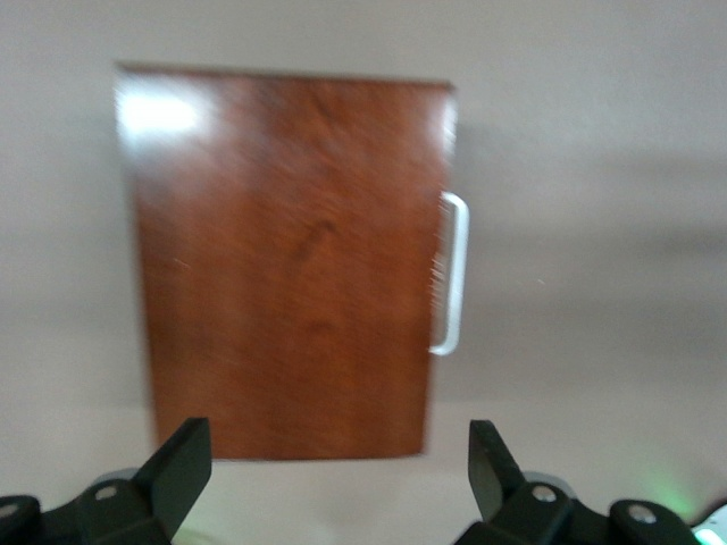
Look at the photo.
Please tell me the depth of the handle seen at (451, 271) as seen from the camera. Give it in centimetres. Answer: 61.1 cm.
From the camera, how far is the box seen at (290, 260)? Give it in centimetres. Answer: 37.0 cm.
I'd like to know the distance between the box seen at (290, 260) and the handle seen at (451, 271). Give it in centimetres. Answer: 30.2 cm.
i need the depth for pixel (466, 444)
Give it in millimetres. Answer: 680 mm.
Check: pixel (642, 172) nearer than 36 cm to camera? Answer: No.
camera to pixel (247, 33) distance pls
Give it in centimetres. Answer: 52.1 cm.
